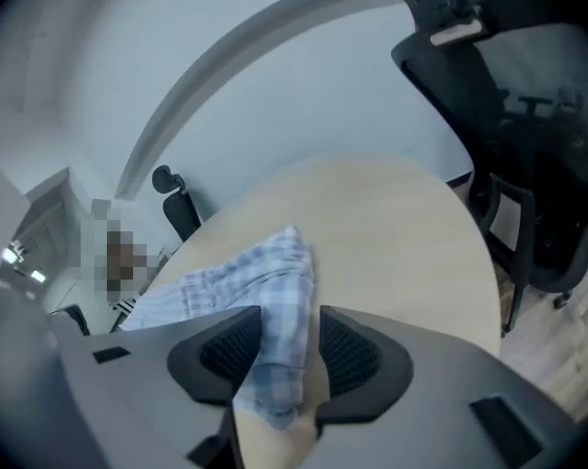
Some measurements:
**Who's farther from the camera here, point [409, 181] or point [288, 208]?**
The more distant is point [288, 208].

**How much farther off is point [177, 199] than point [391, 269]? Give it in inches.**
Depth difference is 29.2 inches.

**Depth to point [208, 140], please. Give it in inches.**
That's 34.3 inches.

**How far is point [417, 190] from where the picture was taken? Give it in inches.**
Looks like 6.4 inches.

